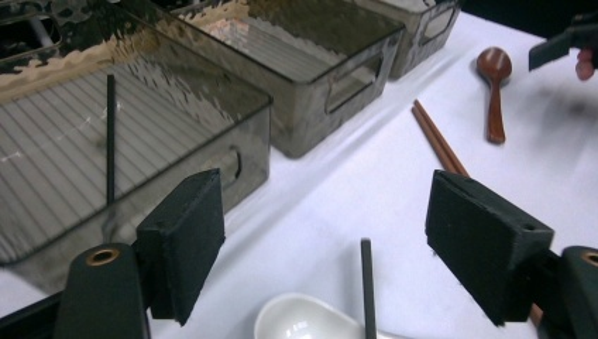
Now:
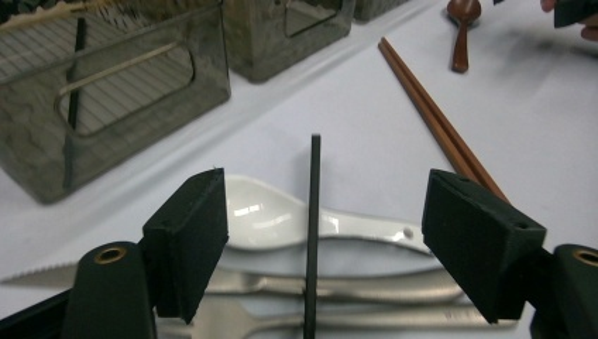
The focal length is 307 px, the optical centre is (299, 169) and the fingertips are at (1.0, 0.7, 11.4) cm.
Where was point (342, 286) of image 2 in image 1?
out of view
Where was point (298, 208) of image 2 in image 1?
[352, 328]
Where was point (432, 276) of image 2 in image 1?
out of view
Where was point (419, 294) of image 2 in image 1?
out of view
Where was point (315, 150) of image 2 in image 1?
[366, 259]
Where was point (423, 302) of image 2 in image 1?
out of view
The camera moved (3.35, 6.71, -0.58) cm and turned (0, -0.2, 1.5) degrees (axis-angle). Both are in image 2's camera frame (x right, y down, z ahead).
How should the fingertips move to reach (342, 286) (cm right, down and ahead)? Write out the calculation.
In image 1: out of view, so can't triangulate
Depth ≈ 15.2 cm
Right of the camera = (x - centre x) × depth / focal length = (342 - 299) × 15.2 / 307 = 2.1 cm
Down from the camera = (y - centre y) × depth / focal length = (286 - 169) × 15.2 / 307 = 5.8 cm
From the fingertips = (right, down, depth) - fingertips = (2.1, 5.8, 15.2) - (1.0, 0.7, 11.4) = (1.1, 5.1, 3.8) cm
Between the fingers? no
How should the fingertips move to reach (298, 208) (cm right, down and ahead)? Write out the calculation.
In image 1: (352, 328)
Lens distortion: small
With the camera's turn undone = (352, 328) rotated by (0, 0.2, -1.5) degrees = (357, 327)
Shift in y = 327 - 208 = 119 px
Pixels from centre = 327 - 169 = 158 px
Depth = (focal length × move down - pixels from centre × move ahead) / shift = (307 × 6.71 - 158 × (-0.58)) / 119 = (2059.97 - (-91.64)) / 119 = 2151.61 / 119 = 18.1 cm
Right of the camera = (x - centre x) × depth / focal length = (298 - 299) × 18.1 / 307 = -0.1 cm
Down from the camera = (y - centre y) × depth / focal length = (208 - 169) × 18.1 / 307 = 2.3 cm
From the fingertips = (right, down, depth) - fingertips = (-0.1, 2.3, 18.1) - (1.0, 0.7, 11.4) = (-1.1, 1.6, 6.7) cm
Between the fingers? no
